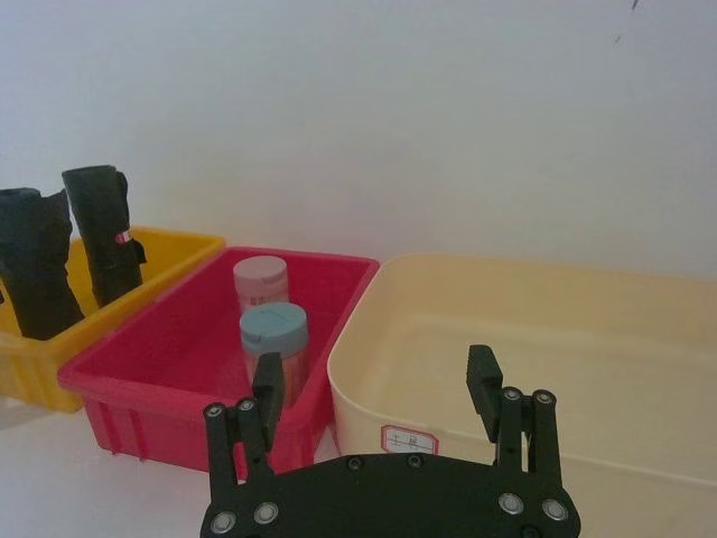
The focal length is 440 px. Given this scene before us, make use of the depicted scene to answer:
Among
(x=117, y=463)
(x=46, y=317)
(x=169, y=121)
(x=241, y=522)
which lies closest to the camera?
(x=241, y=522)

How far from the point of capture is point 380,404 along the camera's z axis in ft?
1.195

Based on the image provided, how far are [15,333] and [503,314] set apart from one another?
491 millimetres

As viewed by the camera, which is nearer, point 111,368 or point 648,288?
point 111,368

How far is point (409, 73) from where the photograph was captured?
437 mm

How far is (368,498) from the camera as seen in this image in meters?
0.105

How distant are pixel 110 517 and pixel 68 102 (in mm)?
531

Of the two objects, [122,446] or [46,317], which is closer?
[122,446]

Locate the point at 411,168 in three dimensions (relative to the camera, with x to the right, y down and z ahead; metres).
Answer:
(0.055, -0.109, 0.477)

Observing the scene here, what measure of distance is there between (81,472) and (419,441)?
0.783 ft

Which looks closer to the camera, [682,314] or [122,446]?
[122,446]

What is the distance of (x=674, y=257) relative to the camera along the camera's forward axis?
1.394 ft

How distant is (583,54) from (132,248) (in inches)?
18.44

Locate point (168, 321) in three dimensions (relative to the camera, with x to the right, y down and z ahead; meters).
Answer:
(-0.167, 0.045, 0.382)

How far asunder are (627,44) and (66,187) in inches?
20.42

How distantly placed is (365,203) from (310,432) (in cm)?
29.8

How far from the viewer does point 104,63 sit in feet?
1.746

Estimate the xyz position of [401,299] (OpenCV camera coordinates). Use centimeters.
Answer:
(4.2, 3.1, 45.6)

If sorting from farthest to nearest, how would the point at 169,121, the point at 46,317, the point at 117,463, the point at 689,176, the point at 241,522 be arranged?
the point at 169,121, the point at 689,176, the point at 46,317, the point at 117,463, the point at 241,522

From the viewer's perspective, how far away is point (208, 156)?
1.783 ft

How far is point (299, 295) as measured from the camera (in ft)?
1.572

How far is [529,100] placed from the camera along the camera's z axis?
412 millimetres

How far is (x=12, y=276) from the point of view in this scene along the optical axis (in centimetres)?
34.1
